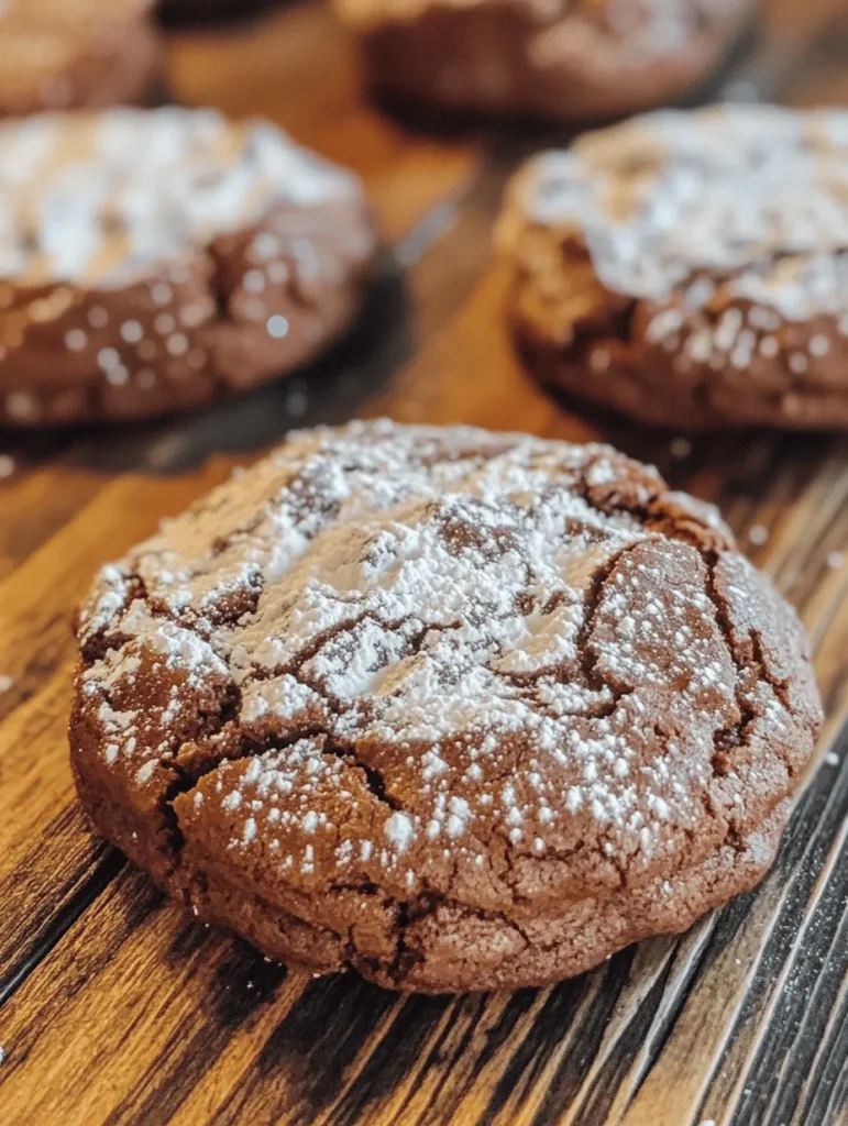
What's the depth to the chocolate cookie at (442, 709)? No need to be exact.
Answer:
168 millimetres
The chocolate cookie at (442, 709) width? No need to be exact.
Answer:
74 millimetres
